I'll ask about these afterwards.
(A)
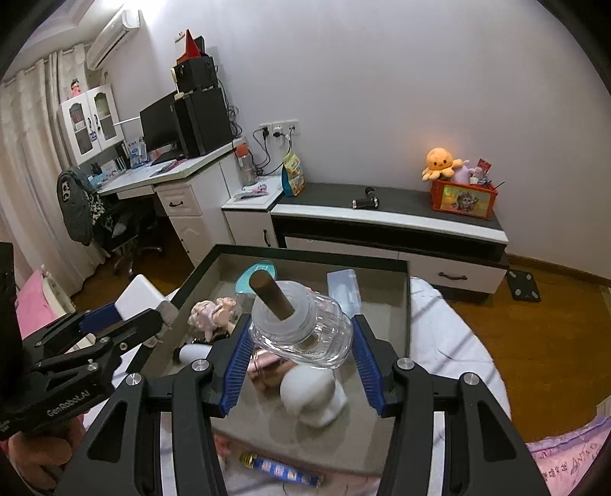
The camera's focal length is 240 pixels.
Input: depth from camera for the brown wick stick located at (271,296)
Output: 3.1in
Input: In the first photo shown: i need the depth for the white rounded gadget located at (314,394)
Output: 6.2in
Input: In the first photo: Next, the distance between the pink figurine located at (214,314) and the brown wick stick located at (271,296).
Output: 7.7in
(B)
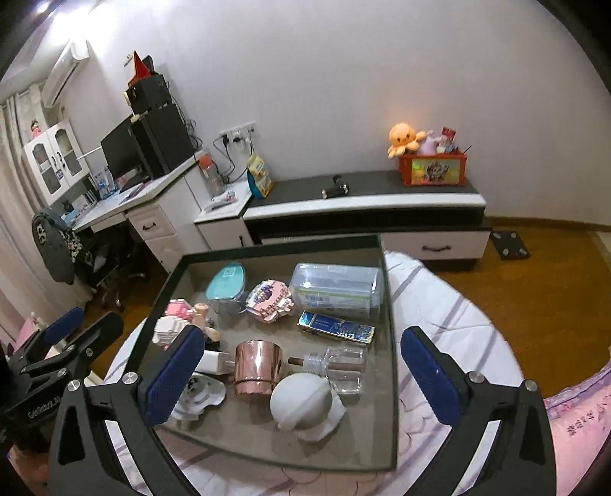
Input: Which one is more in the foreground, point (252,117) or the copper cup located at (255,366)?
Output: the copper cup located at (255,366)
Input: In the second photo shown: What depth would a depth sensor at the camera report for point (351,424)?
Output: 6.6in
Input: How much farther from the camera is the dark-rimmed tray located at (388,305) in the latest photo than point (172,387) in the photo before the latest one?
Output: 5.5in
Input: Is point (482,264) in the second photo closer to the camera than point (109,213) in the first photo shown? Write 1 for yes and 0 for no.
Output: 1
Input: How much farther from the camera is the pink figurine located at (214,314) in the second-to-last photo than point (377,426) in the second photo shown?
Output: 3.5in
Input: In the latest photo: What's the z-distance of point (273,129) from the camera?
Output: 44.9in
